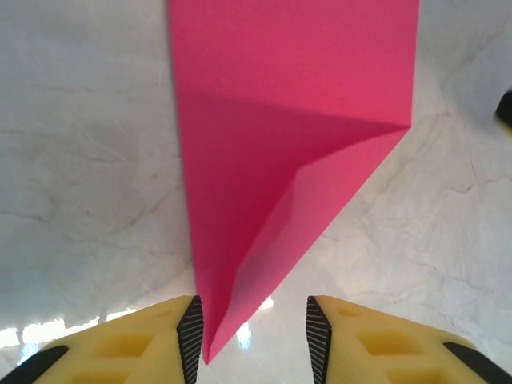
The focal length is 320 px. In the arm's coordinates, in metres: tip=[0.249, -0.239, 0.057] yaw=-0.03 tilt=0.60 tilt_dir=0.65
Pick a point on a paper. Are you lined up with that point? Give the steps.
Paper: at (294, 88)
Spot straight below the gripper: (206, 271)
Offset right in the picture ≈ 0.041 m
Offset up in the picture ≈ 0.076 m
Picture right, in the arm's axes = (cos(yaw), sin(yaw)) = (cos(-0.03), sin(-0.03)) = (1.000, -0.030)
Picture up, in the arm's axes = (-sin(yaw), cos(yaw)) = (0.030, 1.000)
Move = offset right × picture right + offset up × picture up = 0.041 × (1.000, -0.030) + 0.076 × (0.030, 1.000) = (0.043, 0.075) m
New position = tip + move = (0.249, -0.239) + (0.043, 0.075) = (0.292, -0.164) m
Length of the move = √(0.043² + 0.075²) = 0.086 m
Lined up (within 0.02 m)? 0.086 ≥ 0.02, so no
